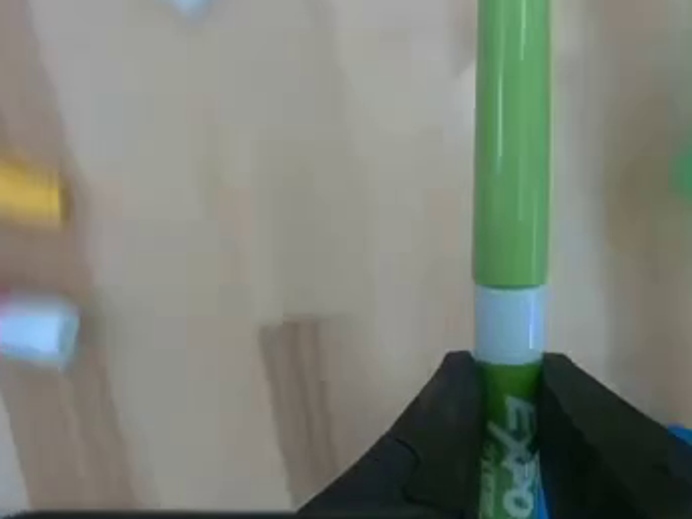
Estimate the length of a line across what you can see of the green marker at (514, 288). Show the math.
Physical size ≈ 1.0 cm
Edge pixels: (476, 288), (544, 288)
Size in pixels = 544 − 476 = 68 px
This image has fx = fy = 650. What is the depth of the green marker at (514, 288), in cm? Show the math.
Depth = focal length × physical size ÷ size in pixels = 650 × 1.0 ÷ 68 = 9.6 cm
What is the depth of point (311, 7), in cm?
22.6
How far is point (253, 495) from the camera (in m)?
0.242
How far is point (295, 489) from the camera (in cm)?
24.4
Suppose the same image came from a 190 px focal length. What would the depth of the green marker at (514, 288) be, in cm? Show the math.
Depth = focal length × physical size ÷ size in pixels = 190 × 1.0 ÷ 68 = 2.8 cm
